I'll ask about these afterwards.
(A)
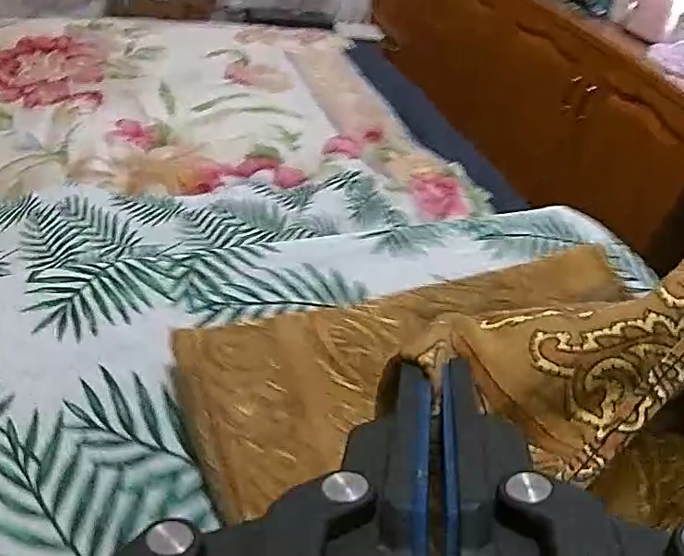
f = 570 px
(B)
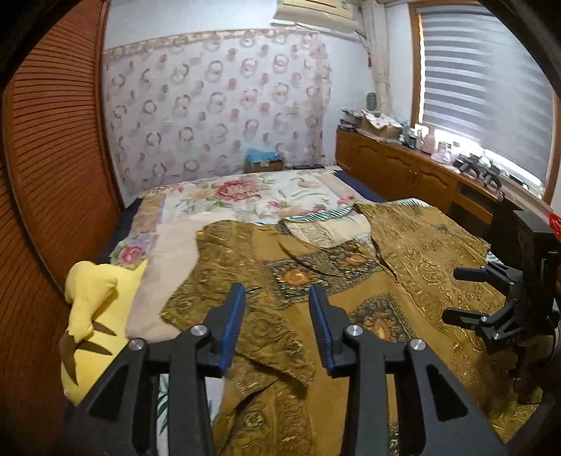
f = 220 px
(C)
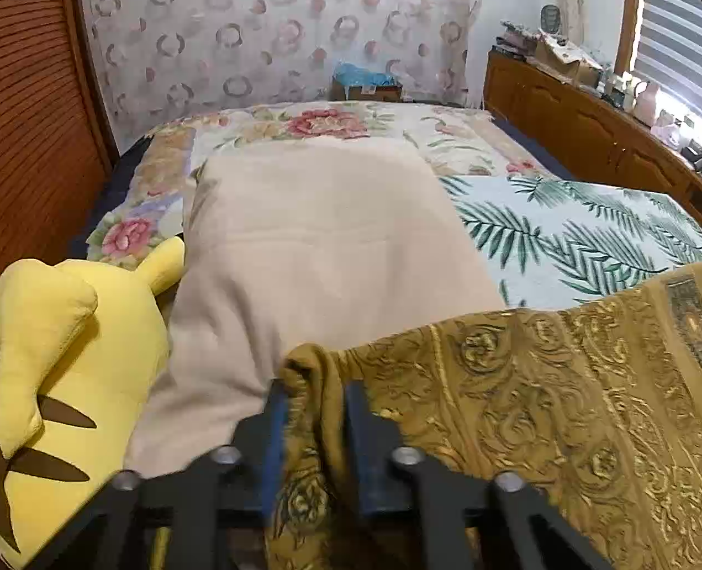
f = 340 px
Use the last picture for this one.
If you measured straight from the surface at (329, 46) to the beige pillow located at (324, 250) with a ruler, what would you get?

I'd say 188.1 centimetres.

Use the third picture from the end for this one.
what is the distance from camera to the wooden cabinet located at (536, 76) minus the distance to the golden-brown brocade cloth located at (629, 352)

Roughly 131.0 centimetres.

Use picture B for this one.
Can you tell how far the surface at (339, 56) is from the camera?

The depth is 164.8 centimetres.

